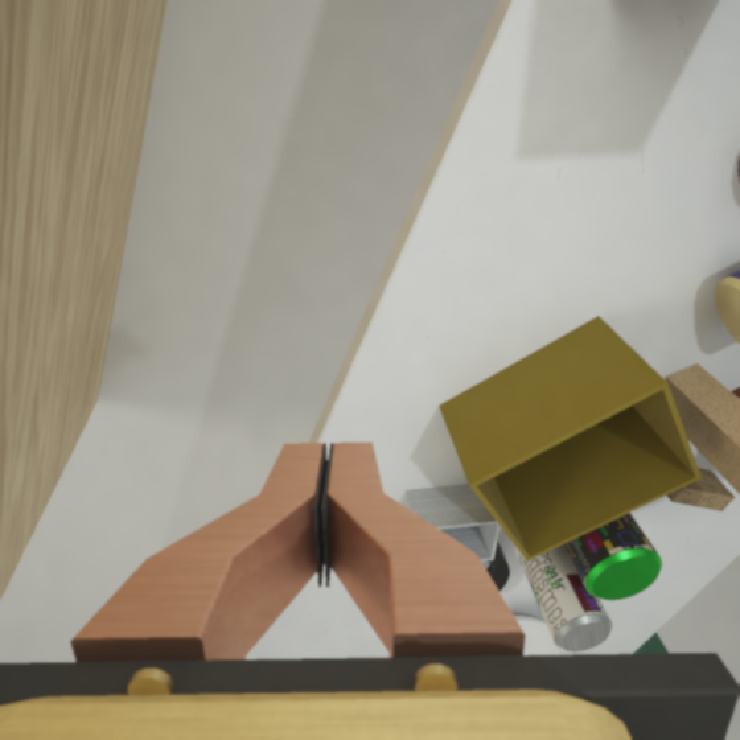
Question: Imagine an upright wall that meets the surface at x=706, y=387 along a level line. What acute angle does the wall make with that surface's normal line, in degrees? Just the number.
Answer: 90

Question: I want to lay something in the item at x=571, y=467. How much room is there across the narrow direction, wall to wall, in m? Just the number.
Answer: 0.107

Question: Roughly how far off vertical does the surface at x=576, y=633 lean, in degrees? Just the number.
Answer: 89

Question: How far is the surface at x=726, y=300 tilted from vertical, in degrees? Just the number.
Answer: 0

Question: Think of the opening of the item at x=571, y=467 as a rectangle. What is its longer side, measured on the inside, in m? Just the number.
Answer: 0.145

